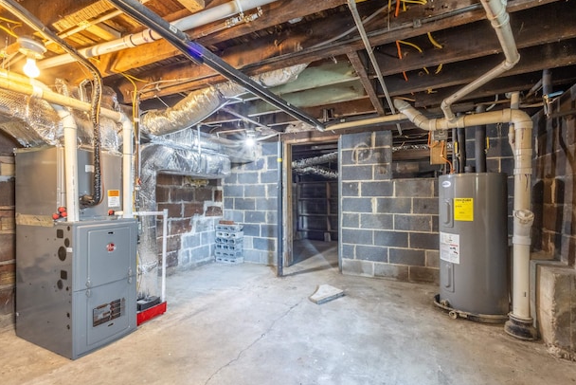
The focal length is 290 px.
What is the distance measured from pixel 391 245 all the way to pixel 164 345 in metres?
2.83

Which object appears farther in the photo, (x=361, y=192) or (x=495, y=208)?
(x=361, y=192)

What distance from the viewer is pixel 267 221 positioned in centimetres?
460

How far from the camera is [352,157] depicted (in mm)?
3978

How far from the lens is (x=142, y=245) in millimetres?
2599

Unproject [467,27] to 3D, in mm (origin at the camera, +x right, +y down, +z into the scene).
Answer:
(1159, -1068, 1907)

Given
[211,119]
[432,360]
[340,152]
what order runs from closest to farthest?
[432,360] → [211,119] → [340,152]

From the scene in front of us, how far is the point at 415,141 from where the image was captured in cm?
499

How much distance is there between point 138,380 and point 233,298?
1.40 m

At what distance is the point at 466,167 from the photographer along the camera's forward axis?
8.76ft

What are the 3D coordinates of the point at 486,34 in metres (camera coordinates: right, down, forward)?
(1.24, -0.99, 1.85)

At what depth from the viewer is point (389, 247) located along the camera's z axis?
3764 mm

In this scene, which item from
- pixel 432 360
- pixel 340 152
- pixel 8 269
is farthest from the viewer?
pixel 340 152

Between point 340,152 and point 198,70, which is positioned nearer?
point 198,70

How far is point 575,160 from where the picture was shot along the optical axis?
7.03ft

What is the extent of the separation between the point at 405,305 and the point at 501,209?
4.04ft

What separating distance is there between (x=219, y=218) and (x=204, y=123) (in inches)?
73.9

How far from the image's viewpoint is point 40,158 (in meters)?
2.06

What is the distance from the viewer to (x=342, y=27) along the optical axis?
1.73 m

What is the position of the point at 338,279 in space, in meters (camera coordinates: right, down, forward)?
(0.66, 1.13, 3.77)

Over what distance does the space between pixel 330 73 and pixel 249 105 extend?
121cm

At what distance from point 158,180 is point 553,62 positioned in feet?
13.4

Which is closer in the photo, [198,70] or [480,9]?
[480,9]
